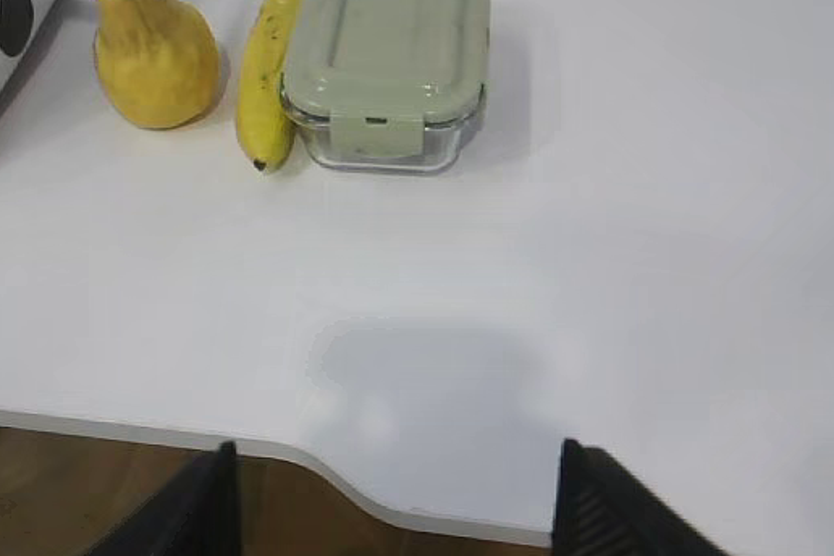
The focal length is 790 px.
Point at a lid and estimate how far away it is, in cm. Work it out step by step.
Position in the image: (387, 49)
Opposite edges: (285, 66), (485, 66)
Apparent size = 485 - 285 = 200 px
Actual size ~ 10.7 cm
Distance from the camera = focal length * actual size / apparent size = 790 * 10.7 / 200 = 42.3 cm
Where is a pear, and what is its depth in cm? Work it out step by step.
Position in the image: (157, 52)
Opposite edges: (96, 52), (217, 52)
Apparent size = 217 - 96 = 121 px
Actual size ~ 6.7 cm
Distance from the camera = focal length * actual size / apparent size = 790 * 6.7 / 121 = 43.7 cm
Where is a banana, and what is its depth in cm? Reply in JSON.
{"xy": [264, 128], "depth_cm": 43.5}
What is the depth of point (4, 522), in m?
1.24
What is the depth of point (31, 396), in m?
0.36
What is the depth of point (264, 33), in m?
0.47
